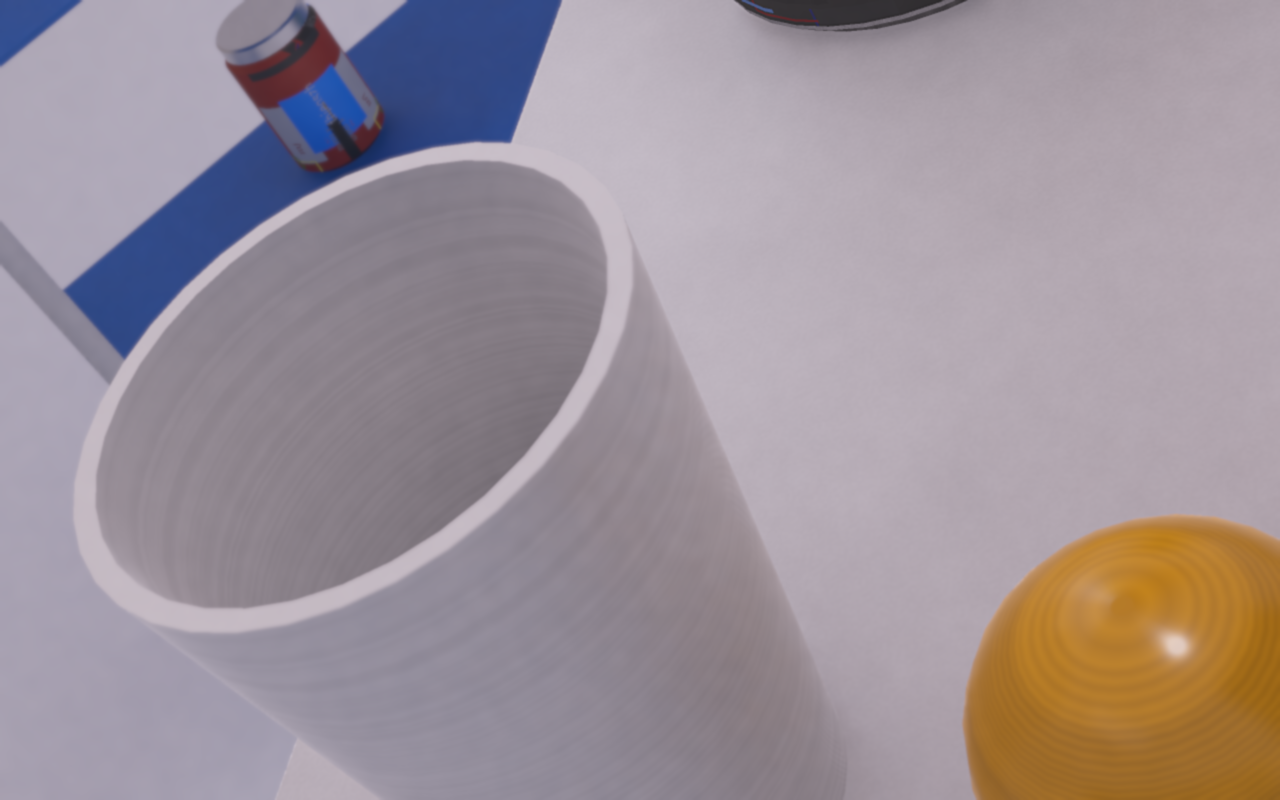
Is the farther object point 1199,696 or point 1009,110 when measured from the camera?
point 1009,110

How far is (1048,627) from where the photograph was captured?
234mm

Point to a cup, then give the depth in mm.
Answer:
(396, 429), 285 mm

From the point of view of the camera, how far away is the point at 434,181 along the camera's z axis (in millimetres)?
263

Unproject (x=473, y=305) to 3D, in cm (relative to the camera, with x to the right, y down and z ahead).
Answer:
(-2.2, -1.2, 27.6)

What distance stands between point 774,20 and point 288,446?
0.170 m

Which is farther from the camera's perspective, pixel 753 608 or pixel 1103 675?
pixel 753 608

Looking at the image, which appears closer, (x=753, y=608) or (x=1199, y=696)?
(x=1199, y=696)

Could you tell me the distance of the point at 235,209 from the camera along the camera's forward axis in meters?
1.661

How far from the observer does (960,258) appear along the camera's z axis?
0.351 m

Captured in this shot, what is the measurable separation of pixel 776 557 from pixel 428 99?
1.358 metres

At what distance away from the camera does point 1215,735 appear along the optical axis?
22.1 cm

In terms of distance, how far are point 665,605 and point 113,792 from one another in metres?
1.582

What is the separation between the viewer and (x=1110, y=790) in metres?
0.224

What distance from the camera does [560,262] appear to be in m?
0.263

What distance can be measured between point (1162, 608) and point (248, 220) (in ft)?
4.818

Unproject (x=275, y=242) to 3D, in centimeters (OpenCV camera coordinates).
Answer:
(-4.6, -2.0, 26.7)

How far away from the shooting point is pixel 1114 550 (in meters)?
0.237
